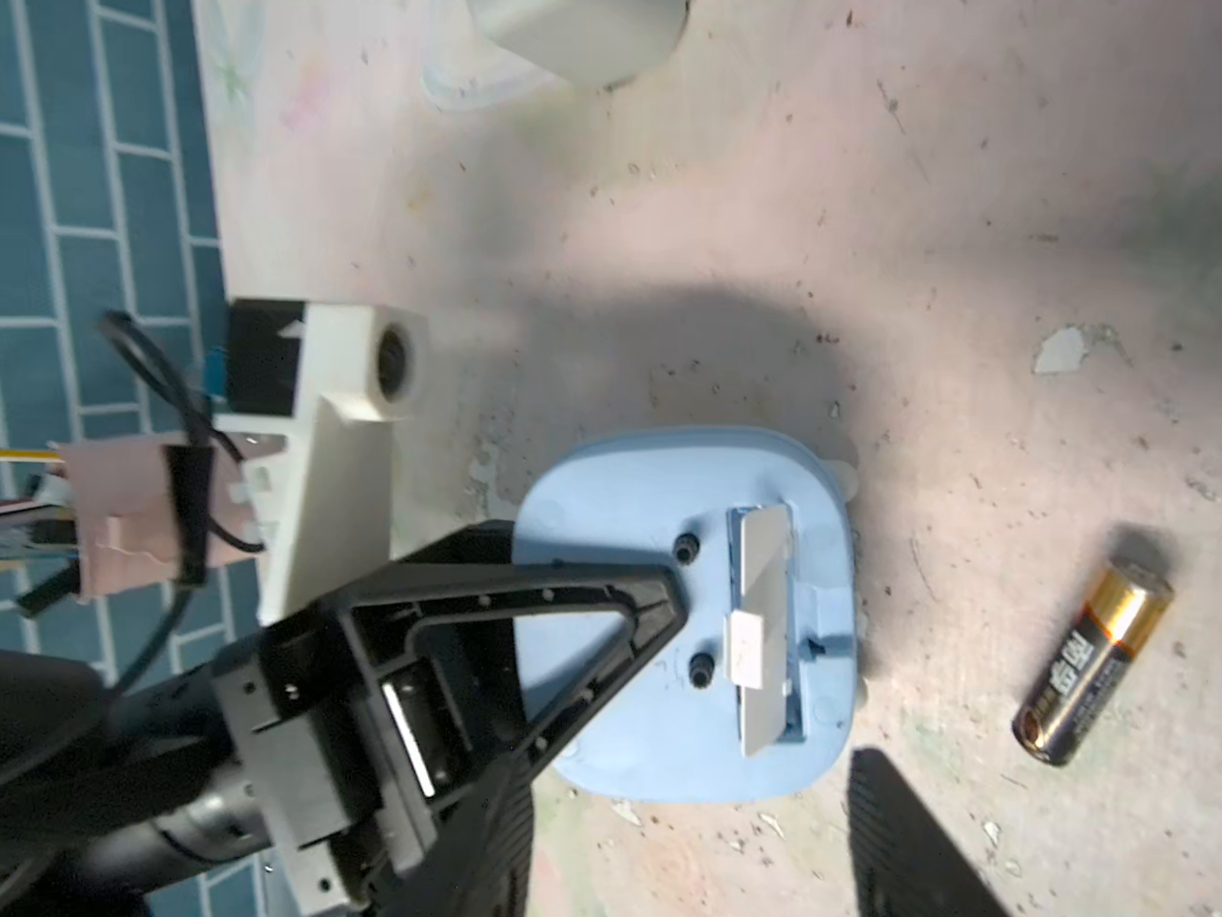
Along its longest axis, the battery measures 5.0 cm.
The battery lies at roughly 14.0 cm from the camera.
